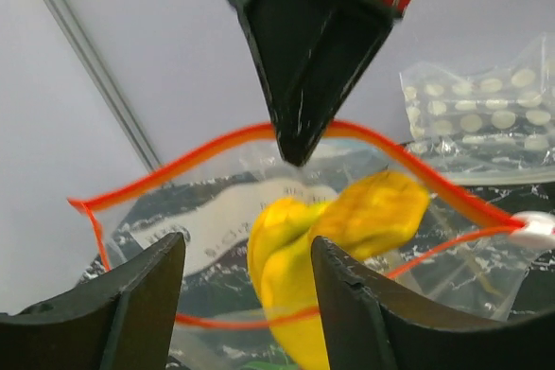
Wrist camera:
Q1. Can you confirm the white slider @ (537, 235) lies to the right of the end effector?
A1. yes

